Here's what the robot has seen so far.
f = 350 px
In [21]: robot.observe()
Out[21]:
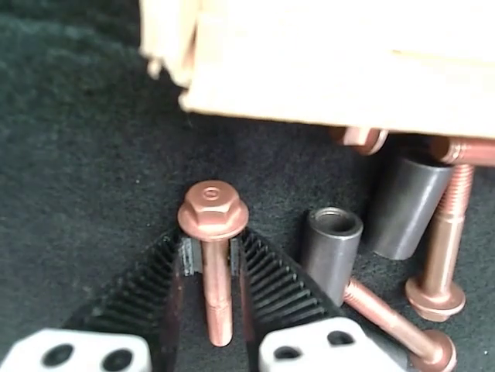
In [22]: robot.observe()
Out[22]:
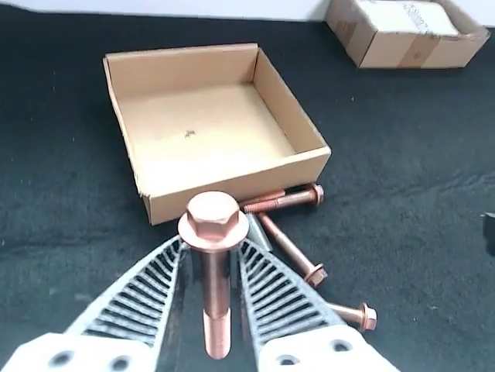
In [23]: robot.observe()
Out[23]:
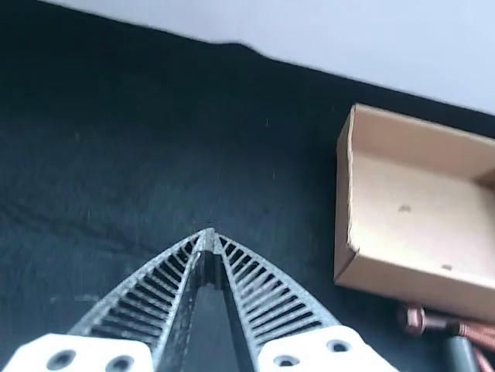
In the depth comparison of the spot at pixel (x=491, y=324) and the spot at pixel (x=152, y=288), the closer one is the spot at pixel (x=152, y=288).
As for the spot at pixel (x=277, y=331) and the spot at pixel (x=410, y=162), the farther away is the spot at pixel (x=410, y=162).
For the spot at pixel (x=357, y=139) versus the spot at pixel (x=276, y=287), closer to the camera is the spot at pixel (x=276, y=287).
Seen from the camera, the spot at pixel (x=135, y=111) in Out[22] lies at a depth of three hundred twenty-six millimetres.
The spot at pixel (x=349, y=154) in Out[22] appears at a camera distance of three hundred sixty-seven millimetres.
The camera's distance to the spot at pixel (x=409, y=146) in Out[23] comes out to three hundred one millimetres.
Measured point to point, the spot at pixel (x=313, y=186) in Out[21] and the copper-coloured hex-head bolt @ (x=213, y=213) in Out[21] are forty-three millimetres apart.
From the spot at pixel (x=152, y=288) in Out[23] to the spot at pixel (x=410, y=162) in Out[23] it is two hundred seventy-nine millimetres.
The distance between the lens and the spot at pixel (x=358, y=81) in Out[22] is four hundred sixty-three millimetres.
